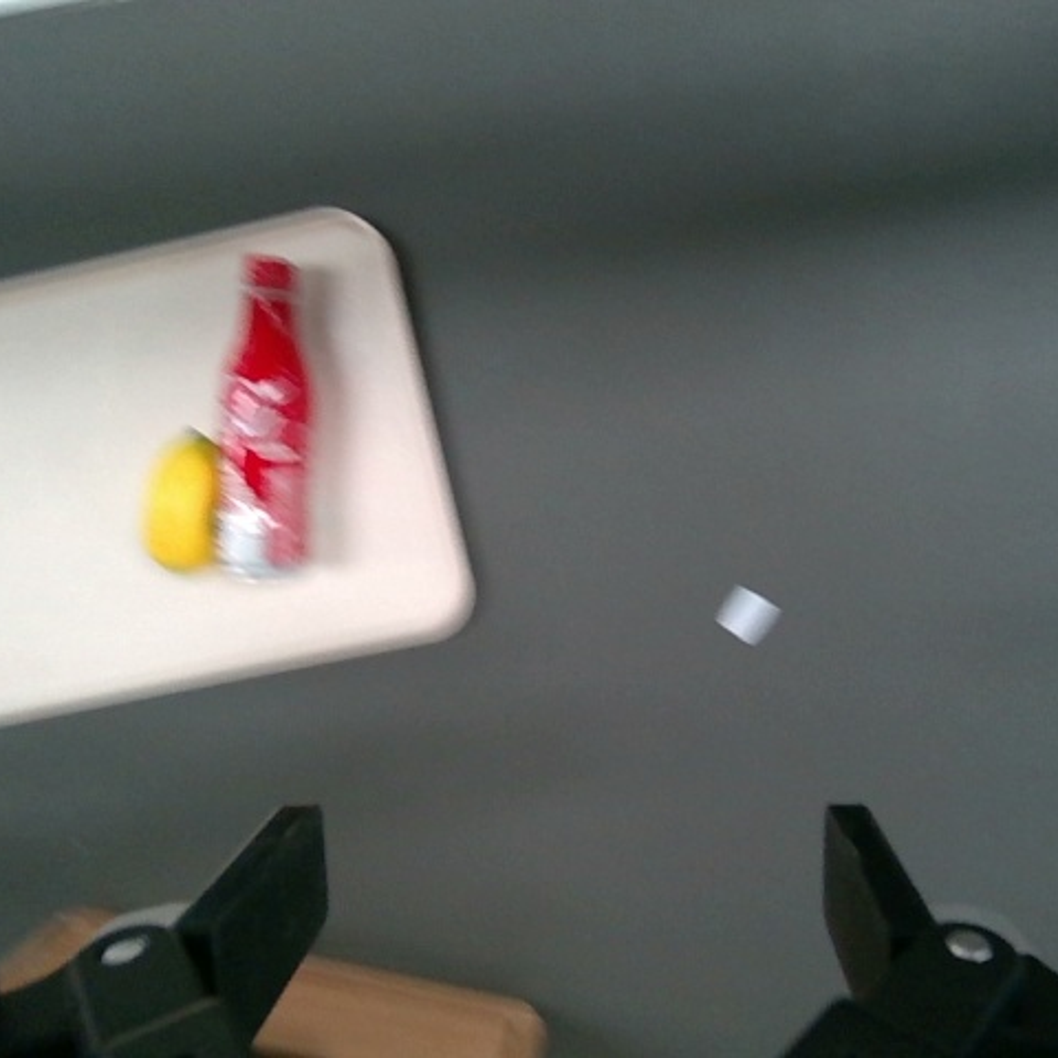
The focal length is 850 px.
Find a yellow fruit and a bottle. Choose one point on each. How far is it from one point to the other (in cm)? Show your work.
Yellow fruit: at (179, 516), depth ≈ 49.0 cm
Bottle: at (263, 512), depth ≈ 50.1 cm
Difference across the image ≈ 4.4 cm
Depth difference = 50.1 − 49.0 = 1.1 cm
Distance = √(difference across the image² + depth difference²) = √(4.4² + 1.1²) = 4.5 cm
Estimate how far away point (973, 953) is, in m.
0.09
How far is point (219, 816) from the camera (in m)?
0.57
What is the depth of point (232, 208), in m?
0.52
